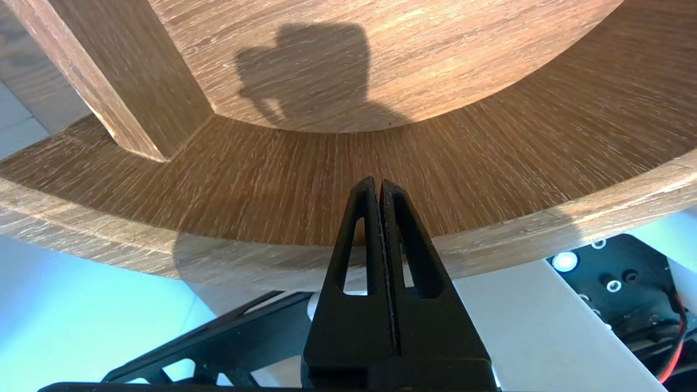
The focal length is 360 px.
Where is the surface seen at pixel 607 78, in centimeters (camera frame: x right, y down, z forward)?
(10.9, -5.1, 14.8)

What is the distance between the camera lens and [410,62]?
187mm

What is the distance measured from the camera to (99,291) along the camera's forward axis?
760 millimetres

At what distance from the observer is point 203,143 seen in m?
0.162

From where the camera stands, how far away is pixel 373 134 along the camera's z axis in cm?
19.1

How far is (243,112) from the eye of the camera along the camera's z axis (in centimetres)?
18.4

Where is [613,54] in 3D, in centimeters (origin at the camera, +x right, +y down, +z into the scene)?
(12.0, -6.6, 15.9)

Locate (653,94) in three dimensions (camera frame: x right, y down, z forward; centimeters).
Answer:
(11.0, -3.8, 12.8)

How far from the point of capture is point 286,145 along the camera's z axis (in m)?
0.178

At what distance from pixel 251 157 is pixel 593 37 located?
179 mm

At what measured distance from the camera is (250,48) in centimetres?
16.9

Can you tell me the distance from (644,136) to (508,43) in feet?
0.298

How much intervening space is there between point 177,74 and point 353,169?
0.091 metres

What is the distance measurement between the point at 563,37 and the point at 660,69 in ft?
0.190

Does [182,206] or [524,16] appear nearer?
[182,206]

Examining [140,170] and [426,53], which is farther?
[426,53]

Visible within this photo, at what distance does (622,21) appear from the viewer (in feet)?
0.558

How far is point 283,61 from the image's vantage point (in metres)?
0.173

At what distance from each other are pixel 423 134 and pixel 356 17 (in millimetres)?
66

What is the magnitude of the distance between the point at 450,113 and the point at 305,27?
0.286 ft
